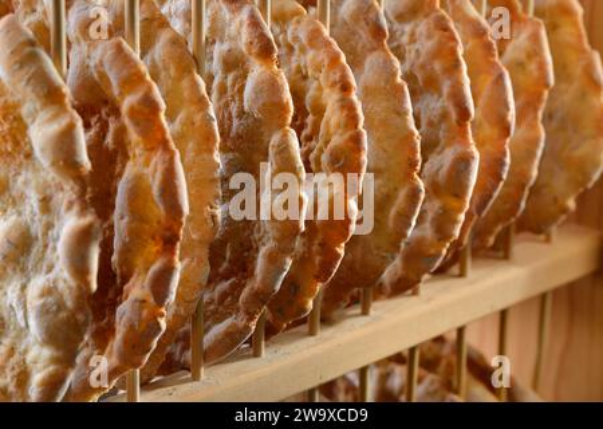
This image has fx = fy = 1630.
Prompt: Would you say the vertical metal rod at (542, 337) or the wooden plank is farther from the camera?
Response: the vertical metal rod

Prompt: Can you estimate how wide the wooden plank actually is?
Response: roughly 3 cm

